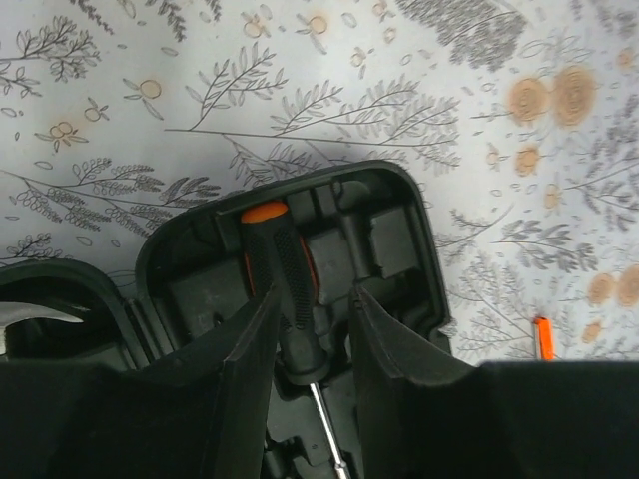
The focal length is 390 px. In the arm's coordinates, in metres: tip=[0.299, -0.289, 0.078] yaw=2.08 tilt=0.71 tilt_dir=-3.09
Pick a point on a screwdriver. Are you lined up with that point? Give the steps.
Screwdriver: pixel (276, 253)
Spot straight below the gripper: (284, 266)
Gap right in the image ≈ -0.003 m
Gap up in the image ≈ 0.006 m
Image right, in the arm's axes = (cos(yaw), sin(yaw)) = (cos(2.08), sin(2.08)) = (-0.487, 0.873)
Image up, in the arm's axes = (-sin(yaw), cos(yaw)) = (-0.873, -0.487)
Move = gap right × image right + gap up × image up = -0.003 × (-0.487, 0.873) + 0.006 × (-0.873, -0.487) = (-0.004, -0.006) m
Target = tip + move = (0.299, -0.289) + (-0.004, -0.006) = (0.295, -0.295) m
Length of the move = √((-0.004)² + (-0.006)²) = 0.007 m
Lined up (within 0.02 m)? 0.007 < 0.02, so yes
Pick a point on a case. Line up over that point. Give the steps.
Case: pixel (360, 219)
Spot straight below the gripper: (284, 266)
Gap right in the image ≈ 0.046 m
Gap up in the image ≈ 0.018 m
Image right, in the arm's axes = (cos(yaw), sin(yaw)) = (cos(2.08), sin(2.08)) = (-0.487, 0.873)
Image up, in the arm's axes = (-sin(yaw), cos(yaw)) = (-0.873, -0.487)
Move = gap right × image right + gap up × image up = 0.046 × (-0.487, 0.873) + 0.018 × (-0.873, -0.487) = (-0.038, 0.031) m
Target = tip + move = (0.299, -0.289) + (-0.038, 0.031) = (0.261, -0.258) m
Length of the move = √((-0.038)² + 0.031²) = 0.049 m
Already lined up (within 0.02 m)? 0.049 ≥ 0.02, so no
